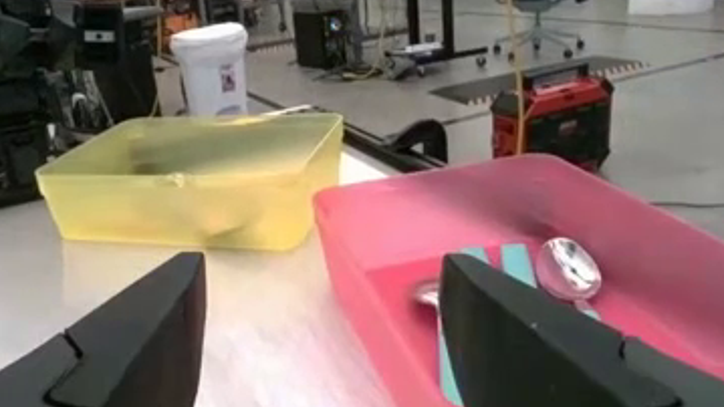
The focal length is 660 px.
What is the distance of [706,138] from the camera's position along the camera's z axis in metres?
3.160

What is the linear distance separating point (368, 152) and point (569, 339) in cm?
69.3

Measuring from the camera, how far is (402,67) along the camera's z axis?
479.9 cm

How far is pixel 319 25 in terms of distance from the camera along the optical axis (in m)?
5.021

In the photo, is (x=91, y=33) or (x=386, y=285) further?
(x=91, y=33)

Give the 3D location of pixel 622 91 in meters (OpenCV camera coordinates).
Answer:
(1.470, -0.649, 3.949)

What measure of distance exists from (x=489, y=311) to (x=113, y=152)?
0.644 metres

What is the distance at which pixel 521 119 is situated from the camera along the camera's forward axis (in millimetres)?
2617

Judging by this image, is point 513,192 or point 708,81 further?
point 708,81

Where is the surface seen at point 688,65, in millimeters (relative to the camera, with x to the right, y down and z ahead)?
(2019, -874, 4356)

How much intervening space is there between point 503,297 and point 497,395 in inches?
0.52

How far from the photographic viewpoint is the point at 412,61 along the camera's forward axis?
15.796 ft

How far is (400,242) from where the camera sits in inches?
19.96

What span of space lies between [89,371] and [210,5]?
5402 millimetres

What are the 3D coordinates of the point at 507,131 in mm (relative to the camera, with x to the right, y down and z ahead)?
(571, -292, 2715)

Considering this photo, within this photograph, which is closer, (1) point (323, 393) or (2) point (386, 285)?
(1) point (323, 393)

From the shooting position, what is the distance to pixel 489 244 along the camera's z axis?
1.727 ft

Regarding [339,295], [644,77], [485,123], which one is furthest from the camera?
[644,77]

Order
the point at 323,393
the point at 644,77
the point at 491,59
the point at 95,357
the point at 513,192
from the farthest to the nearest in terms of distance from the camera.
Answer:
the point at 491,59 > the point at 644,77 > the point at 513,192 > the point at 323,393 > the point at 95,357

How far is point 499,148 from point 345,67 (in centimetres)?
254.5

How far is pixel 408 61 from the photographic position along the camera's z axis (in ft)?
15.863

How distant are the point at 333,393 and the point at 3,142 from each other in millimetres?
500

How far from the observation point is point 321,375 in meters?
0.387
